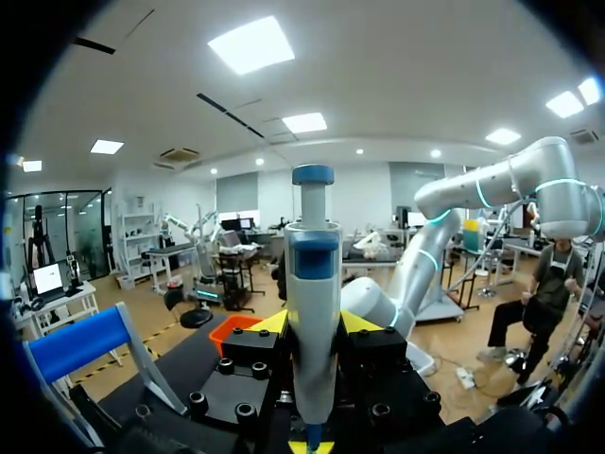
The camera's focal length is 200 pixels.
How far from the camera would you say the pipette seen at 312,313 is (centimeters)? 9.2
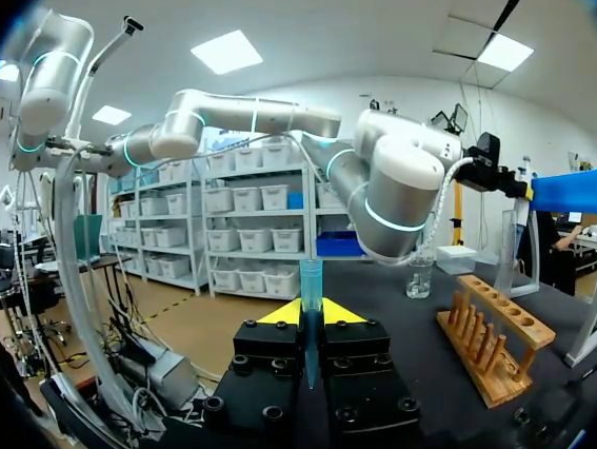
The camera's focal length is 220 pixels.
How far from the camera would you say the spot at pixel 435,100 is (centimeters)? 204.7
